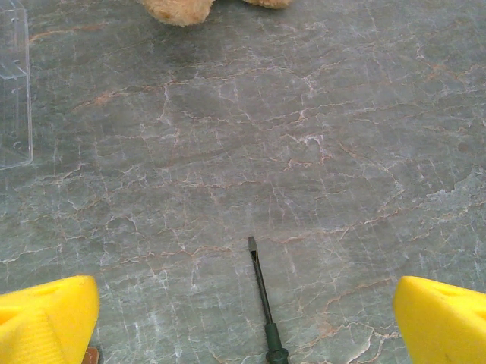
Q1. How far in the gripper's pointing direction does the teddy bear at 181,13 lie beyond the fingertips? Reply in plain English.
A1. In the pointing direction, the distance still to close between the jaws and the teddy bear at 181,13 is 0.200 metres.

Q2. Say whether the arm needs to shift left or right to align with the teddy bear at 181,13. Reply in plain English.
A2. In this image, the teddy bear at 181,13 sits on the gripper's left.

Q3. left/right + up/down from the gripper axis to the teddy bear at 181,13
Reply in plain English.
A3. The alignment correction needed for the teddy bear at 181,13 in the gripper's frame is 0.052 metres left and 0.089 metres up.

